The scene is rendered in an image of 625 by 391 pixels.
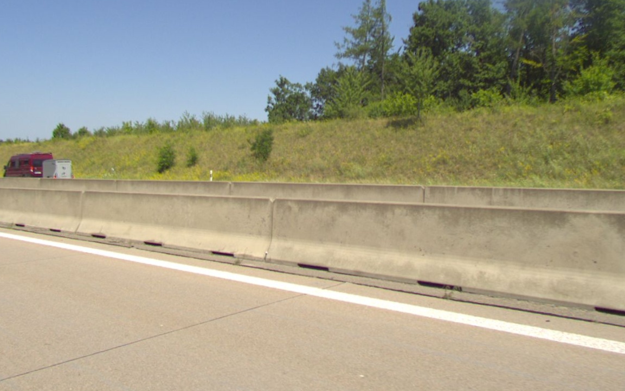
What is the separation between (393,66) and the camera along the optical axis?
7585 centimetres

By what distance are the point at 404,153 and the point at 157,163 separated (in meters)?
27.9

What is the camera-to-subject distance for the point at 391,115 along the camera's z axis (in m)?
45.0

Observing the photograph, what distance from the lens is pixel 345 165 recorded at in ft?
129

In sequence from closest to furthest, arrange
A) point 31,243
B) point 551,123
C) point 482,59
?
1. point 31,243
2. point 551,123
3. point 482,59

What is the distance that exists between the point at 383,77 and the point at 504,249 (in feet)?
232

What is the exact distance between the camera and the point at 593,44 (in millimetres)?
57673

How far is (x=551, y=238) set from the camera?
6.11 m

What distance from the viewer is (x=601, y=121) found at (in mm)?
32086

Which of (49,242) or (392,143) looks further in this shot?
(392,143)

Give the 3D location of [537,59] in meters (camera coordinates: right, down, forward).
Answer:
(26.14, -15.48, 63.62)

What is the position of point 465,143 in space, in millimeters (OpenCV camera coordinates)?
(9903, -3281, 35534)

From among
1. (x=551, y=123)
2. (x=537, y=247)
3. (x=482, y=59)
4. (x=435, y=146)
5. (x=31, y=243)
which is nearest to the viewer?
(x=537, y=247)

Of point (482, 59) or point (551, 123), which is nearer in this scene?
point (551, 123)

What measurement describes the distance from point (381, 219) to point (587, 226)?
8.25 ft

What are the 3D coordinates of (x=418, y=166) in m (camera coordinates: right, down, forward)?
(6.76, -1.84, 35.09)

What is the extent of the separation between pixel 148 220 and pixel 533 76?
61710mm

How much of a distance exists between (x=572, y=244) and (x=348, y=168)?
3249 centimetres

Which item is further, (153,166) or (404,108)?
(153,166)

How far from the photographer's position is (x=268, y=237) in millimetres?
8697

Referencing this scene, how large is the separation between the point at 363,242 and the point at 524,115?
3155 centimetres

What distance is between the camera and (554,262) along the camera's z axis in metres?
6.07

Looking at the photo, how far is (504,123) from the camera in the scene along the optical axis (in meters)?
35.9
